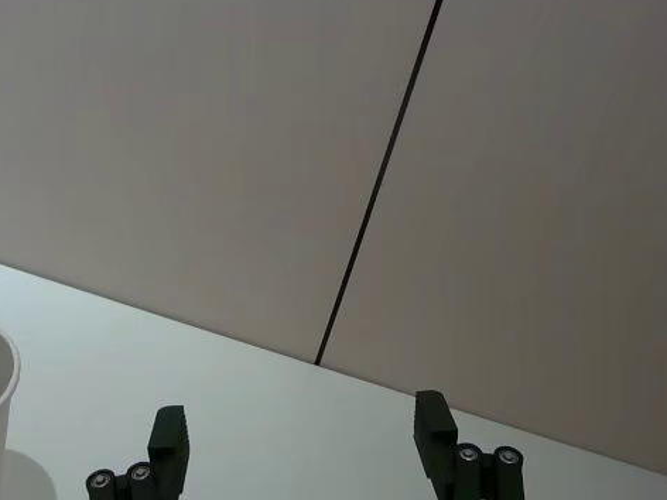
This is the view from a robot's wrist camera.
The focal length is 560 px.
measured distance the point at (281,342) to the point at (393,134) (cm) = 20
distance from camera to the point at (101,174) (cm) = 44
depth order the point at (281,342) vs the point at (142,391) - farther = point at (281,342)
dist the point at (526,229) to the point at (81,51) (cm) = 35
